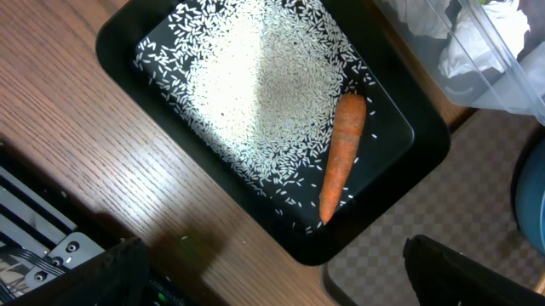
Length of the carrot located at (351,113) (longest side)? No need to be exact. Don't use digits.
Thirteen centimetres.
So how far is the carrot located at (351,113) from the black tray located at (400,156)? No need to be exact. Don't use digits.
Nine centimetres.
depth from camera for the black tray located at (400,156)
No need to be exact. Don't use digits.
Twenty-nine centimetres.
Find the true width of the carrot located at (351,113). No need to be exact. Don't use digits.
Two centimetres.
